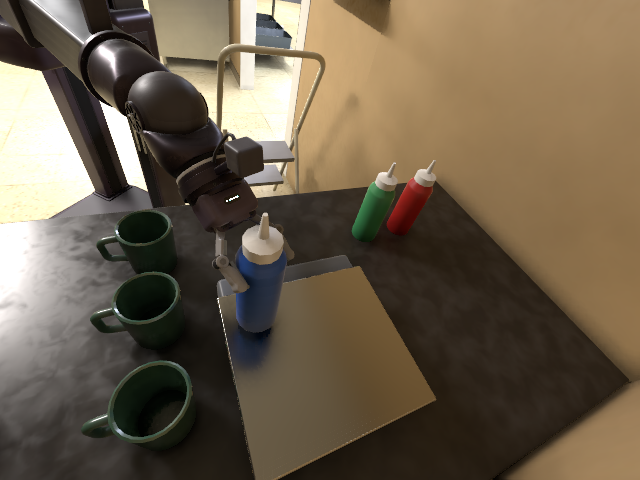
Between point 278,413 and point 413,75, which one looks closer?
point 278,413

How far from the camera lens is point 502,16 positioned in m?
0.68

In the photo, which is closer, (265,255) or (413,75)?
(265,255)

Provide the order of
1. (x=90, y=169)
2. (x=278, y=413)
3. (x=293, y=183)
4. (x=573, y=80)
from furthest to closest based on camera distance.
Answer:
(x=293, y=183), (x=90, y=169), (x=573, y=80), (x=278, y=413)

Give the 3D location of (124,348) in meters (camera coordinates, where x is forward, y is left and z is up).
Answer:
(0.422, 0.283, -0.157)

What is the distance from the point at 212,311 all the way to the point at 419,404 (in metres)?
0.34

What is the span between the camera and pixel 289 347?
404mm

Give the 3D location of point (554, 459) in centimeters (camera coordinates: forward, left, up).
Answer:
(38.2, -30.7, -28.7)

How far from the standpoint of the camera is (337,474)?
1.227 feet

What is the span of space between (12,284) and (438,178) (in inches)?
39.55

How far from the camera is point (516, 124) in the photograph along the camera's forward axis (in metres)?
0.69

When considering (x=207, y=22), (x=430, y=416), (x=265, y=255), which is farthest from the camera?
(x=207, y=22)

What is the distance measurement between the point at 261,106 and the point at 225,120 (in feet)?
1.64

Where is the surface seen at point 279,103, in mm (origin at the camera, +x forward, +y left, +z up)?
(3103, 431, 1452)

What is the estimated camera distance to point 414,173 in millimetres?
1011

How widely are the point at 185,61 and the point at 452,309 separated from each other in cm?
394.7

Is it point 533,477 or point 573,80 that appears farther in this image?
point 573,80

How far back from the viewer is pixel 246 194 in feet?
1.02

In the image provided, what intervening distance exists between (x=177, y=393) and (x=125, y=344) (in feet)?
0.37

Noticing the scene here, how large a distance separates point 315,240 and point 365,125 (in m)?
0.78

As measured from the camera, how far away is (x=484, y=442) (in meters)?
0.43

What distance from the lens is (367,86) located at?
117.1 centimetres

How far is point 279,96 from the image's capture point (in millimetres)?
3219
